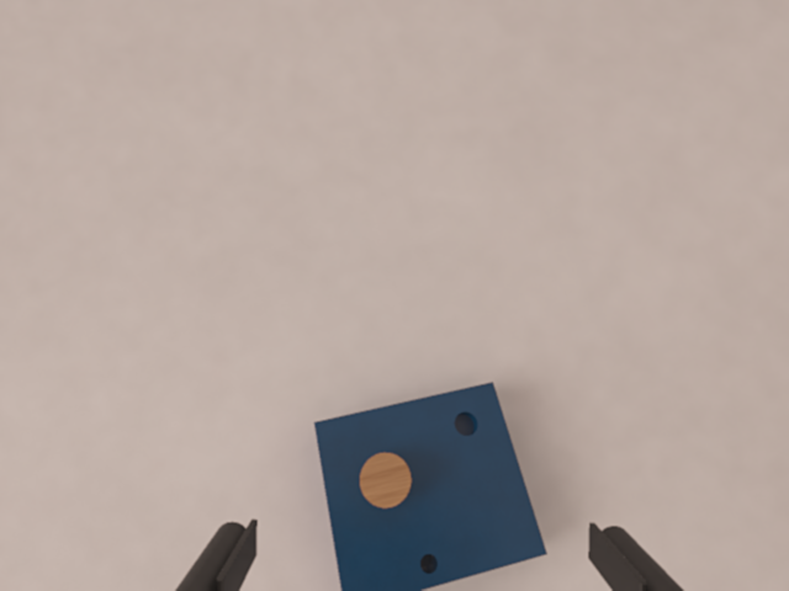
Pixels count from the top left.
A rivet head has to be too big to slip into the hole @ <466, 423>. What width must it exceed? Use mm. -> 11 mm
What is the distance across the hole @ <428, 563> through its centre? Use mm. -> 7 mm
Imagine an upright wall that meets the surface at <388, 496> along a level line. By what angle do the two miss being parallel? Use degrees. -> 90°
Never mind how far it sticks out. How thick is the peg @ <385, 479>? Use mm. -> 22 mm
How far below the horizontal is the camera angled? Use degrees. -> 67°
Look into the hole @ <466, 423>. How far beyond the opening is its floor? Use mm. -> 8 mm
